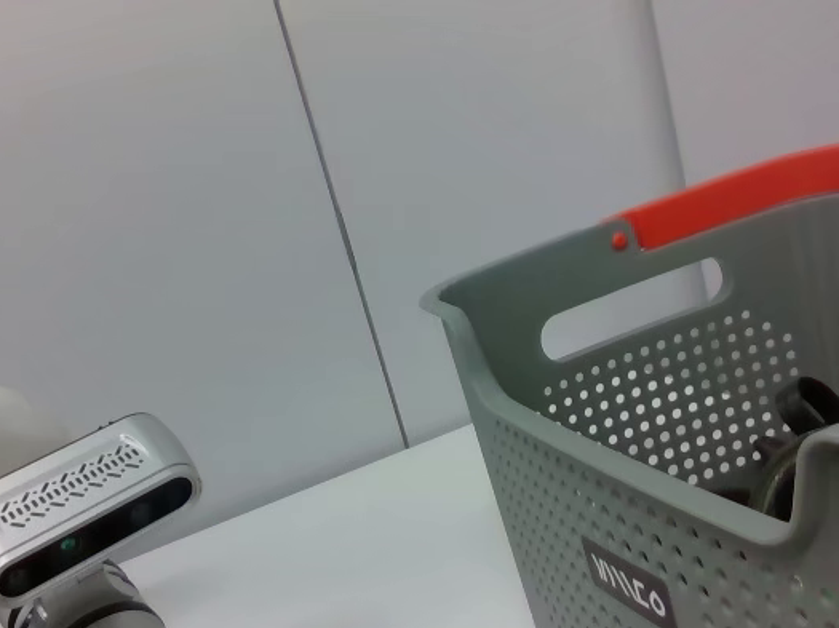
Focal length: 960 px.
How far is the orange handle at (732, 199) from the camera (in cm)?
52.4
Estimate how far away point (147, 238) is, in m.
0.78
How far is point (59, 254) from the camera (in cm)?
76.3
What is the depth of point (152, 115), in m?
0.76
